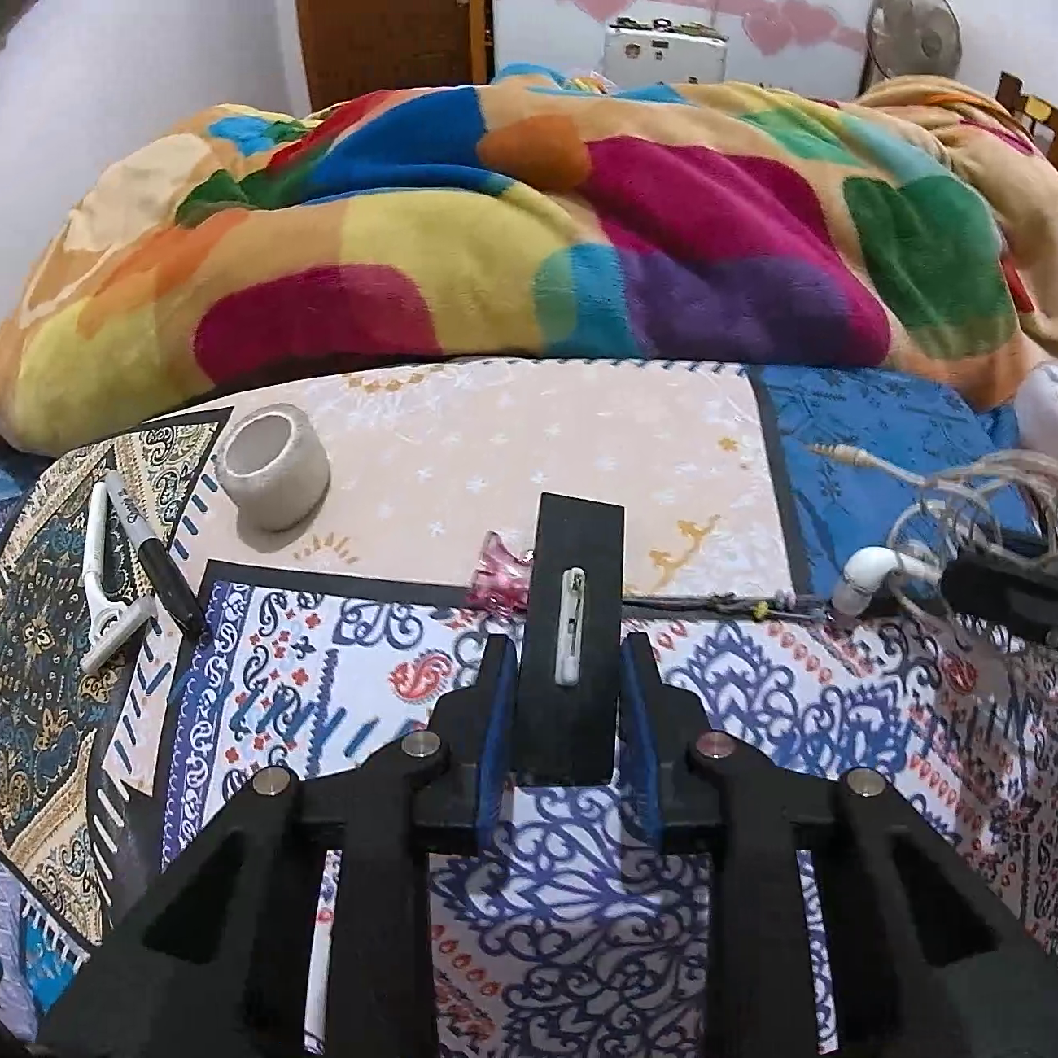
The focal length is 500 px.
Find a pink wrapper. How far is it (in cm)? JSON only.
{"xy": [500, 574], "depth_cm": 13.6}
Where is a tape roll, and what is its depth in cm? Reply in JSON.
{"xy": [275, 469], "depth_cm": 12.8}
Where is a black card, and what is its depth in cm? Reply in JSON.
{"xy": [576, 636], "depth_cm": 12.1}
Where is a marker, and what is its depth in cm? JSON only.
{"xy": [155, 558], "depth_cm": 13.1}
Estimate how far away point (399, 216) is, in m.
0.21
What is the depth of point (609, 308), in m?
0.22
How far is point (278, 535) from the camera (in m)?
0.14
